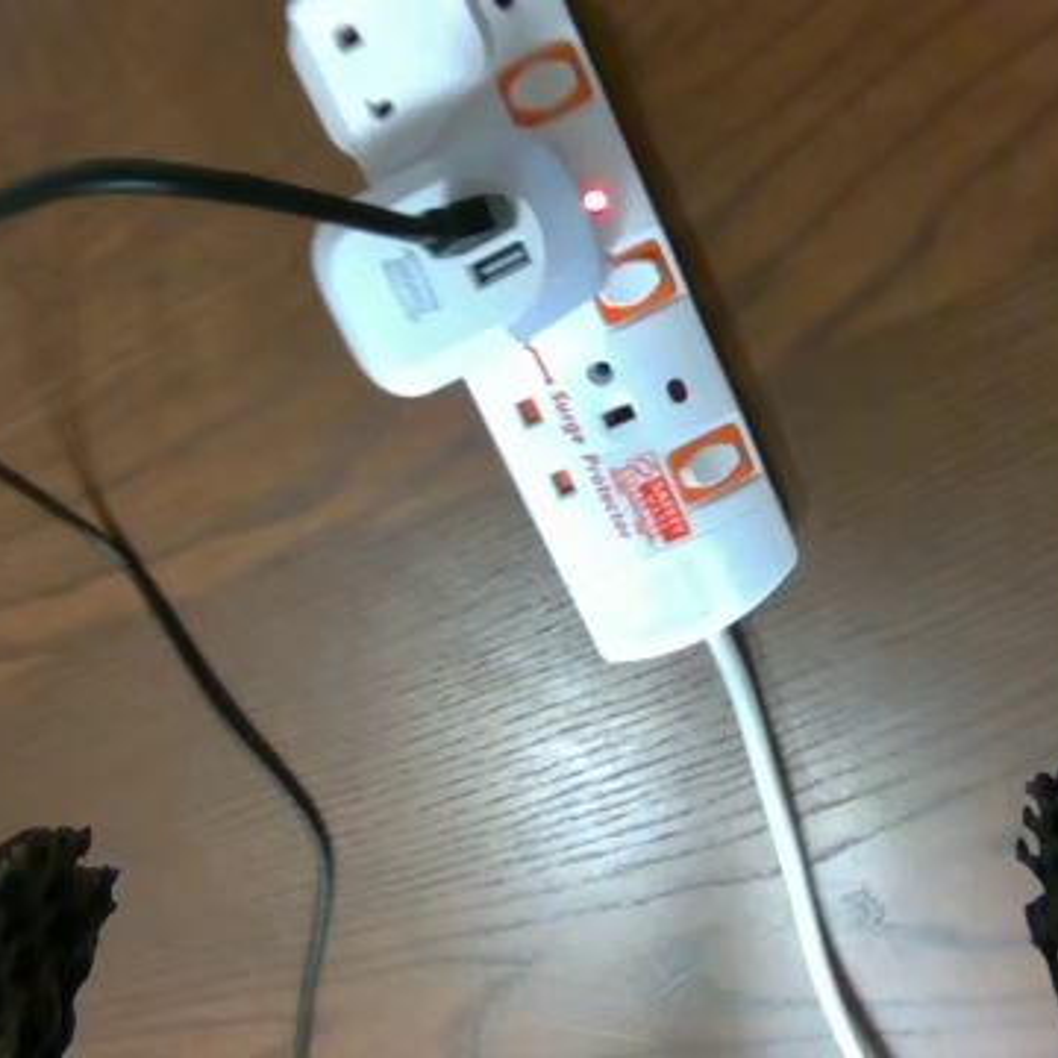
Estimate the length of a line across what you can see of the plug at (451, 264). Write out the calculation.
True size ≈ 6.5 cm
Edges: (339, 323), (576, 199)
Apparent size = √((576 − 339)² + (323 − 199)²) = 267 px
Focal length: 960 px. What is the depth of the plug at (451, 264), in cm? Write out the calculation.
Depth = focal length × true size ÷ apparent size = 960 × 6.5 ÷ 267 = 23.4 cm
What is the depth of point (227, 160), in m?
0.28
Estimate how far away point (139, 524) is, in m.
0.33
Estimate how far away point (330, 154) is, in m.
0.28
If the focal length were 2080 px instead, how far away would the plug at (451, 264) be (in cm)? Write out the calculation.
Depth = focal length × true size ÷ apparent size = 2080 × 6.5 ÷ 267 = 50.6 cm
